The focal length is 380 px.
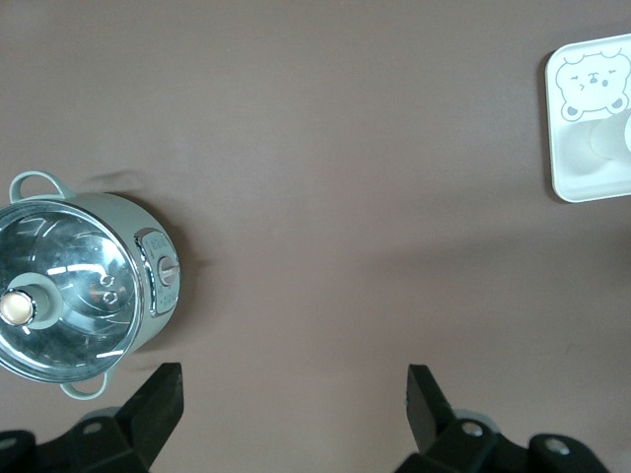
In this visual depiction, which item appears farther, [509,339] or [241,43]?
[509,339]

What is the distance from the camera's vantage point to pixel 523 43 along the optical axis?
0.54 meters

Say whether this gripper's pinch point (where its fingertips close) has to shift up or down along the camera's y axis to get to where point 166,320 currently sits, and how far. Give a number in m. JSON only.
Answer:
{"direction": "down", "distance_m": 0.056}

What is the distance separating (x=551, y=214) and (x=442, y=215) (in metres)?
0.16

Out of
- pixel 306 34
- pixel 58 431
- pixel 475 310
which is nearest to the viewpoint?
pixel 306 34

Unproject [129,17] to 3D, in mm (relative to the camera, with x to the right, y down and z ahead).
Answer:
(-278, -329, 557)

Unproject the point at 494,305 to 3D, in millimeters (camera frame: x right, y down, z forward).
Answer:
(276, 102, 596)

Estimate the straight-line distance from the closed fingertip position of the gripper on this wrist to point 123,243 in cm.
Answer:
38.7

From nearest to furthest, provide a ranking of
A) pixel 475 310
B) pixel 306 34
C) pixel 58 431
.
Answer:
1. pixel 306 34
2. pixel 475 310
3. pixel 58 431

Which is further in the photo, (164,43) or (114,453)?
(164,43)

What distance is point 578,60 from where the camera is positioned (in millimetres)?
536

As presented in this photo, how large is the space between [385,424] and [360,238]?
31.4 centimetres

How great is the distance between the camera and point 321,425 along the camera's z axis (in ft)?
2.09

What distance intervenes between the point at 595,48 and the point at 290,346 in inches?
24.61

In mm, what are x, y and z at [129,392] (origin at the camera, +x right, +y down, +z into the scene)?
(-322, 259, 646)

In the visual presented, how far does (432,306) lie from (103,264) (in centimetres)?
49.7

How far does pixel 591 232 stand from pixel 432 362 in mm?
313

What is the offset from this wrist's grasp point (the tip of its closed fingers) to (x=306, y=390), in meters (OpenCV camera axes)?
(-0.010, 0.186, 0.466)

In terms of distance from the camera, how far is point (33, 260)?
529 millimetres

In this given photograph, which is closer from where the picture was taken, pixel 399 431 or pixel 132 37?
pixel 132 37

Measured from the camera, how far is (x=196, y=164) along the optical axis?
0.58m

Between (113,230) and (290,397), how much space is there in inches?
14.96

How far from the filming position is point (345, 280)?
60.0 cm

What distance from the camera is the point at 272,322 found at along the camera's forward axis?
61.6 cm

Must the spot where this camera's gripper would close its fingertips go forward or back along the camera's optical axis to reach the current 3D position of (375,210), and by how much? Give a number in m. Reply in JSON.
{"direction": "forward", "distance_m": 0.419}

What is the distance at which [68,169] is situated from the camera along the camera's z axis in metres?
0.59

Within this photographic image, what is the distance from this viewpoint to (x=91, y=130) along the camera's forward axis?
0.58 meters
